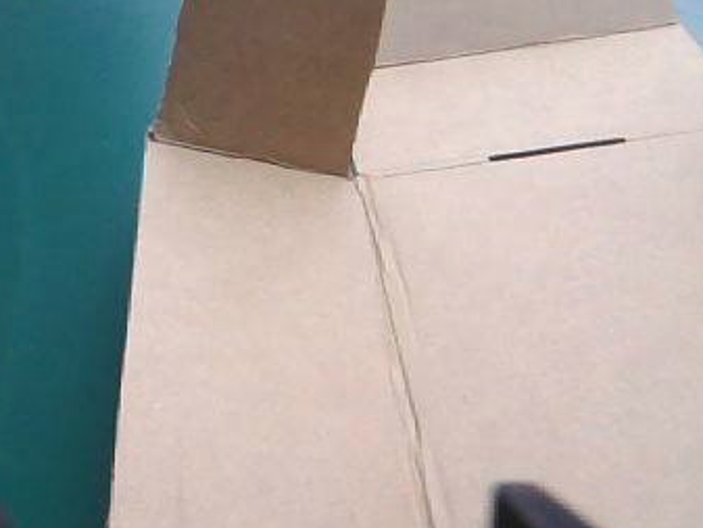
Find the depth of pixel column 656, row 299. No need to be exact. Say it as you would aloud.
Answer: Four hundred four millimetres.
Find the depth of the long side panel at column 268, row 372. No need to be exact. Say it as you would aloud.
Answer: Three hundred eighty-eight millimetres.
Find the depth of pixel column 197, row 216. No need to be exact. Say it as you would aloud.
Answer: Four hundred seventy-five millimetres.
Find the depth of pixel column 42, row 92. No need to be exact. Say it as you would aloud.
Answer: Five hundred eighty-eight millimetres.
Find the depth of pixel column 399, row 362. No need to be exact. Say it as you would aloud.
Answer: Three hundred eighty-eight millimetres.
